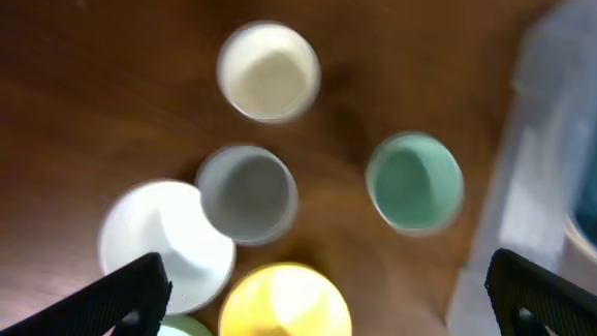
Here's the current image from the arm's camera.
> Are my finger tips less than 20 centimetres off from the white cup near (x=155, y=222)? (yes/no)
no
> What is the Euclidean distance from the gripper fingertips to the yellow bowl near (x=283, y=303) in centimetres?
28.7
> Is the green cup near (x=414, y=177) still farther away than 10 centimetres along the line the tool tip is pointing? (yes/no)
yes
> Tell me whether the green cup near (x=414, y=177) is left or right of the end effector.
right
